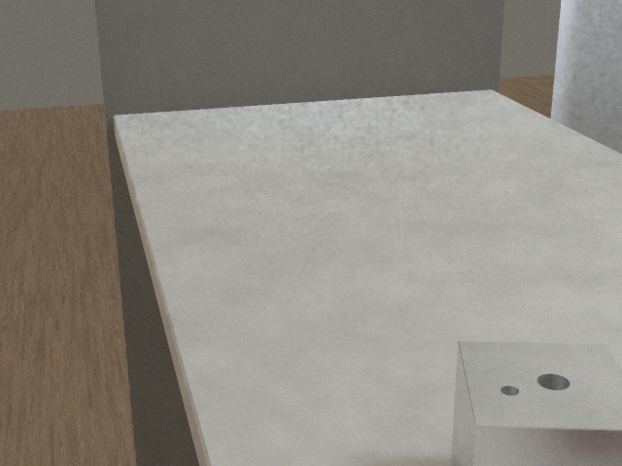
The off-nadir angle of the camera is 69 degrees.
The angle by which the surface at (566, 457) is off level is 90 degrees.
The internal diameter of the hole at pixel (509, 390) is 0.4 inches.
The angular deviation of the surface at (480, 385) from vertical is 90 degrees.
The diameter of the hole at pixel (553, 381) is 0.6 inches.
